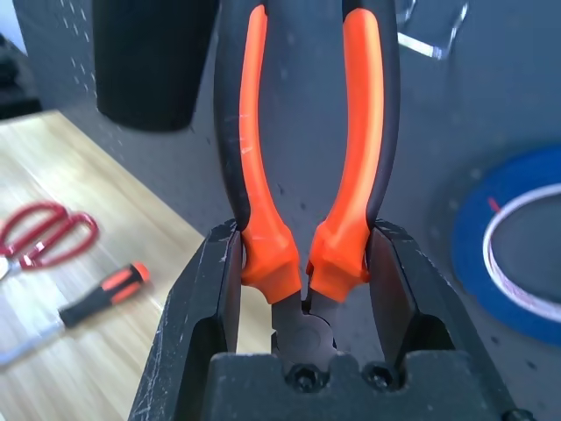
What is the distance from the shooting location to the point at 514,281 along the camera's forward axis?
20.7cm

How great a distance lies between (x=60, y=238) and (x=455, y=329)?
429 millimetres

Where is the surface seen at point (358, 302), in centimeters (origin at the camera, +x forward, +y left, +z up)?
(30.1, -6.9, -8.2)

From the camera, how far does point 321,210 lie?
0.947 feet

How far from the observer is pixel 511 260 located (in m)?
0.203

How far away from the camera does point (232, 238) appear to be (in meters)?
0.107

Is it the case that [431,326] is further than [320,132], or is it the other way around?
[320,132]

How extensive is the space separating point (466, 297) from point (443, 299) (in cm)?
17.7

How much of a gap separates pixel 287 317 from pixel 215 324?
0.046m

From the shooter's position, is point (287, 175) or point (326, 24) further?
point (287, 175)

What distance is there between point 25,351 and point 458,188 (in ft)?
1.200

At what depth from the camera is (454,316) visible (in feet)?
0.257

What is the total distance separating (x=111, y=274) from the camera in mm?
372

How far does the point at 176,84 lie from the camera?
0.211 metres

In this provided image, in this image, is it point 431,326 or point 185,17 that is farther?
point 185,17

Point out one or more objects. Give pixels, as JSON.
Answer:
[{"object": "pliers", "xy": [255, 141]}]

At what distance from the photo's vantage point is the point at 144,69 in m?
0.200

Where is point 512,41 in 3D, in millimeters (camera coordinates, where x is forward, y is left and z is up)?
(168, -113, 80)
